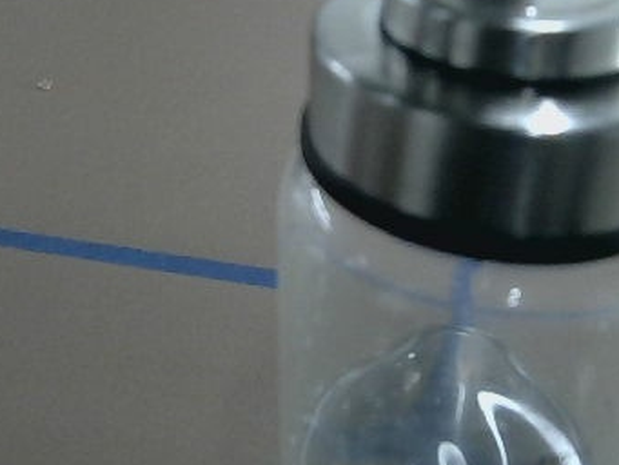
### point [97, 273] or point [520, 229] nearer to camera
point [520, 229]

### Using depth, how far is point [97, 273] from point [264, 53] in cm? Round it. Digits only.
19

### How far from the camera would you say point [360, 217] is in cm? Round it. Digits only.
10

### Need depth of point [338, 173] from the camera. Measure in cm. Round it. Digits only.
10

### Straight-line distance, point [340, 433] to point [338, 173] in cm? Round it. Digits only.
6

### How far away from the viewer does point [383, 93] sit in cm? Round it. Digits only.
9

